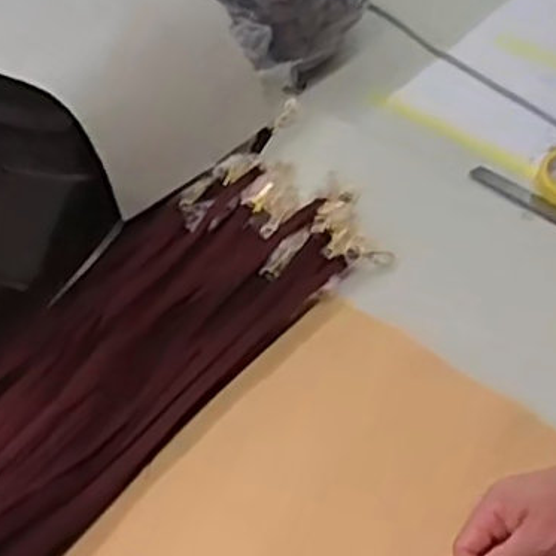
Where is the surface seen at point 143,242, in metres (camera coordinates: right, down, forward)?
(-0.158, -0.043, 1.095)

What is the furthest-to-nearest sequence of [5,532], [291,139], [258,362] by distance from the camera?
[291,139], [258,362], [5,532]

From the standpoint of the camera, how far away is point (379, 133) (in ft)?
4.209

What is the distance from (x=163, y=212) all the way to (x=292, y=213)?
159 mm

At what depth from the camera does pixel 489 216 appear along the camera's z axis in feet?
3.756

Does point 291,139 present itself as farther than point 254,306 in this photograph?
Yes

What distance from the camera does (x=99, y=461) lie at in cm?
91.4

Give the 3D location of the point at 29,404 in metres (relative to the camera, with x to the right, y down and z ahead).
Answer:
(-0.245, 0.125, 0.925)

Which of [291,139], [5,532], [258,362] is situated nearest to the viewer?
[5,532]

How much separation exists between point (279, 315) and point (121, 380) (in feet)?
0.636

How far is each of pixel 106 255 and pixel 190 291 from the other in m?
0.138

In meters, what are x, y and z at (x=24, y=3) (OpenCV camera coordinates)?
(-0.320, -0.348, 1.172)

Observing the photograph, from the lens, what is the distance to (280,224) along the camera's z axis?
1092mm

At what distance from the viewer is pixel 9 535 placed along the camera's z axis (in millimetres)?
863

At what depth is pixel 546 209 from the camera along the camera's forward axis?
3.826 feet

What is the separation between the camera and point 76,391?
0.920 meters

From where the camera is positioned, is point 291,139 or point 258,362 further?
point 291,139

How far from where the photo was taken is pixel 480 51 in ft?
4.401

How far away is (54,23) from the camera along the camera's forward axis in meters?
1.167

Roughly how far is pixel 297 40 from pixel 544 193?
405mm

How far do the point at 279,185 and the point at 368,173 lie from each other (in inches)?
5.16

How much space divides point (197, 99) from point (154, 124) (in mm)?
68
